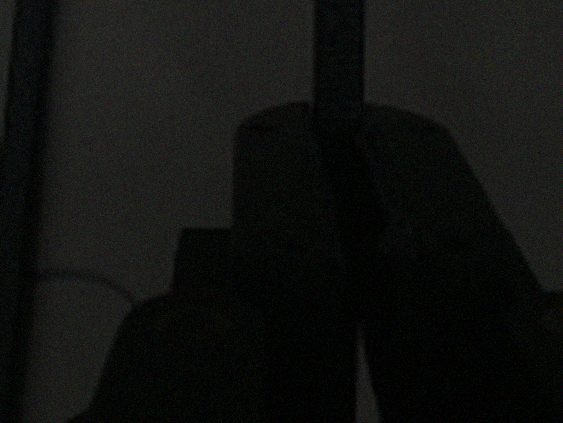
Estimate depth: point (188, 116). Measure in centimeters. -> 12.8
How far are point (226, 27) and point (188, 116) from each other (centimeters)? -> 1.4
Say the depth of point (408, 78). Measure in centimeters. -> 12.7
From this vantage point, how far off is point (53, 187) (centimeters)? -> 13.0
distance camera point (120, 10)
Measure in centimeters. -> 12.4
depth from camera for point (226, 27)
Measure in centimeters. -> 12.5
